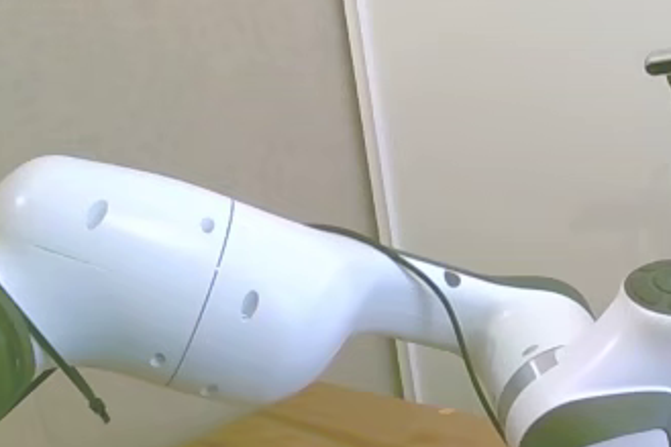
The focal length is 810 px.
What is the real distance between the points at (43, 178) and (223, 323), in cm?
10.8
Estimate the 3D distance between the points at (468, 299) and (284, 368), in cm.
18.8
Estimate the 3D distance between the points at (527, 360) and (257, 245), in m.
0.209
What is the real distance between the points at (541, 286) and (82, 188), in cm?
33.2
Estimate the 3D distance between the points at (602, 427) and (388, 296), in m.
0.163
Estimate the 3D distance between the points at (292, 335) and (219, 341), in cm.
3.7
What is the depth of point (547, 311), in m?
0.576
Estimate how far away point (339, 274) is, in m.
0.441
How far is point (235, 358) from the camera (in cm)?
40.9
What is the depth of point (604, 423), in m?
0.491
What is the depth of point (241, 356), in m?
0.409
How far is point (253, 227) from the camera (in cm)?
41.7
